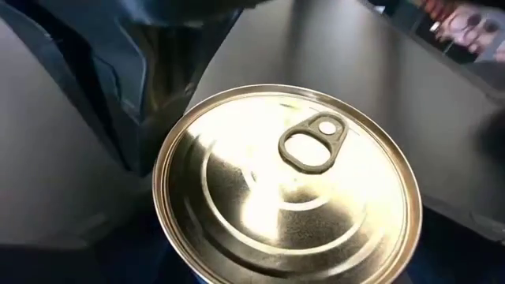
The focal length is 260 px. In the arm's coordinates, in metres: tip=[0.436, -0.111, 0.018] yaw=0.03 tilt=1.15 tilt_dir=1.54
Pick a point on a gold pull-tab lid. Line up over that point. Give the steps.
Gold pull-tab lid: pixel (287, 185)
Going straight down, the gripper lands at: (278, 188)
Offset right in the picture ≈ -0.001 m
Offset up in the picture ≈ -0.014 m
Picture right, in the arm's axes = (cos(yaw), sin(yaw)) = (cos(0.03), sin(0.03)) = (1.000, 0.030)
Picture up, in the arm's axes = (-sin(yaw), cos(yaw)) = (-0.030, 1.000)
Move = offset right × picture right + offset up × picture up = -0.001 × (1.000, 0.030) + (-0.014) × (-0.030, 1.000) = (-0.001, -0.014) m
Goal = tip + move = (0.436, -0.111) + (-0.001, -0.014) = (0.435, -0.125) m
Length of the move = √((-0.001)² + (-0.014)²) = 0.014 m
Lined up already (within 0.02 m)? 0.014 < 0.02, so yes
